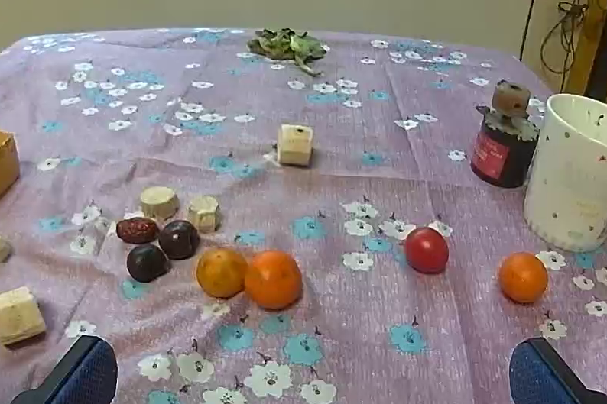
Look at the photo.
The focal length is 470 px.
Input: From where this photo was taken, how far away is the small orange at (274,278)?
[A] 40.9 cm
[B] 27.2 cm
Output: B
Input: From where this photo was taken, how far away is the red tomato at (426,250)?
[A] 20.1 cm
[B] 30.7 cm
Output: B
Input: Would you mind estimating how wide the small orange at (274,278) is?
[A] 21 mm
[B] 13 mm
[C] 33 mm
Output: C
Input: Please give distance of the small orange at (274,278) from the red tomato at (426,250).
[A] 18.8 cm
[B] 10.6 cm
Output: B
